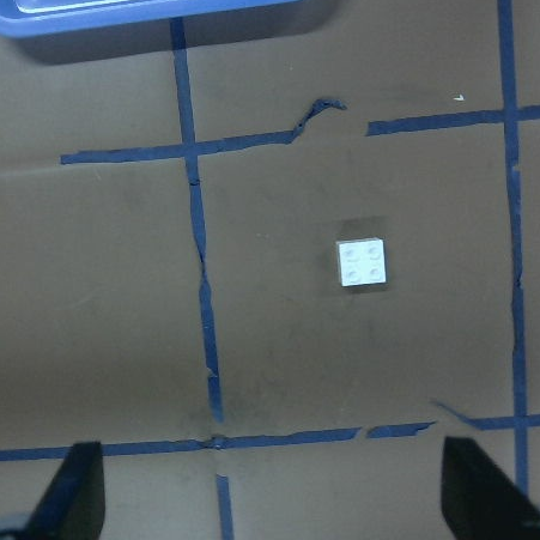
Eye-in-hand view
* **left or right from the gripper to the blue tray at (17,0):** left
